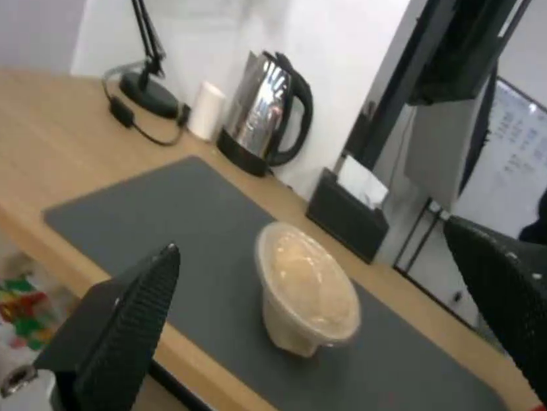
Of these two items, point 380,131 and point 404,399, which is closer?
point 404,399

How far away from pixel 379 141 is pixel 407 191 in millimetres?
2018

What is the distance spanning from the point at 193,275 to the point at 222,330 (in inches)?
2.86

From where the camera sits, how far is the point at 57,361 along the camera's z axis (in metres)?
0.071

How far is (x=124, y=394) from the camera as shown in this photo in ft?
0.278

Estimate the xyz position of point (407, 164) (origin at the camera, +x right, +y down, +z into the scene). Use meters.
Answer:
(0.867, -0.195, 2.055)

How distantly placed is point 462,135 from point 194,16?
1.362m

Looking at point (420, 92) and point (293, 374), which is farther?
point (420, 92)

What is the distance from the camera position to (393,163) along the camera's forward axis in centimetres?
295.3

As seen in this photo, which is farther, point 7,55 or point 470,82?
point 7,55

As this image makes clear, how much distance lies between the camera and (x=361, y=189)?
0.841m

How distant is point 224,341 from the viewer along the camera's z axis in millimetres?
348

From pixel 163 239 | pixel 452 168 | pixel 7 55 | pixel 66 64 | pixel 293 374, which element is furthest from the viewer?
pixel 452 168

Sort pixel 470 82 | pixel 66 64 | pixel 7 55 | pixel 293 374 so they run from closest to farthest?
pixel 293 374
pixel 470 82
pixel 7 55
pixel 66 64

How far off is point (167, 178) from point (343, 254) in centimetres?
42.9

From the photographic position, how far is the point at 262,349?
14.62 inches

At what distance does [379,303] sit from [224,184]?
1.230 ft

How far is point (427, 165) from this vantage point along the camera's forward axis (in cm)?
186.8

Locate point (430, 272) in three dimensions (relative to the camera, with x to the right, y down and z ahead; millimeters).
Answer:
(1432, 460, 2877)

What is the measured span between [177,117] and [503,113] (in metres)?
2.522

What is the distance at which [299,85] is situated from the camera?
81.0 centimetres

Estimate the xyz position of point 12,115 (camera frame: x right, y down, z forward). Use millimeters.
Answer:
(-355, -91, 443)

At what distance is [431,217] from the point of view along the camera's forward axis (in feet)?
9.028
